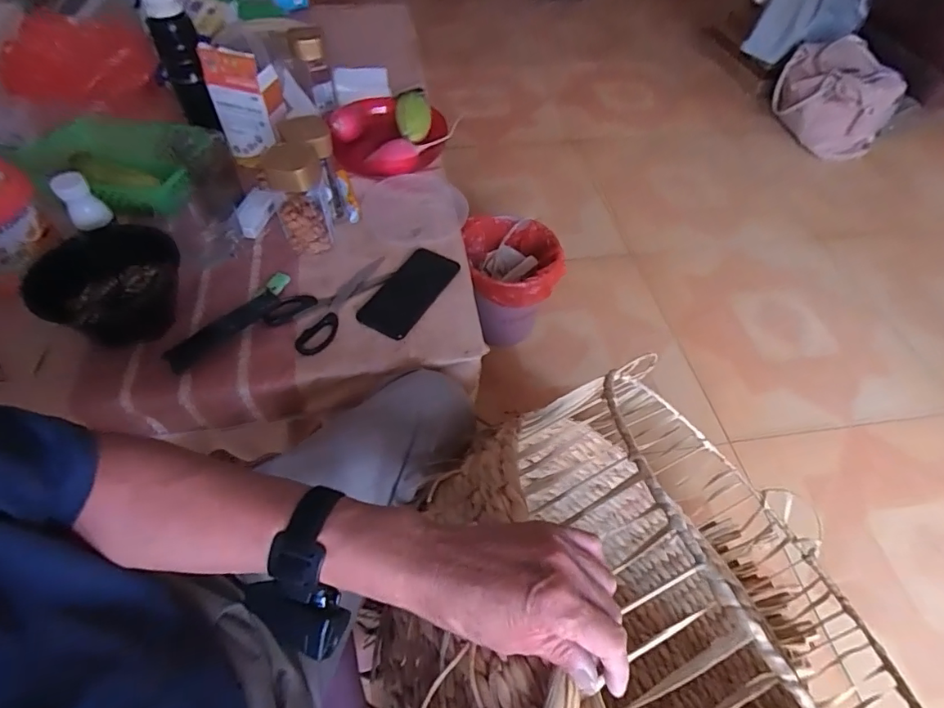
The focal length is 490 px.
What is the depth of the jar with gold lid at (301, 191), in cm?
70.2
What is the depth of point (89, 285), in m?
0.605
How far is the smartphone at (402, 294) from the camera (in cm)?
69.8
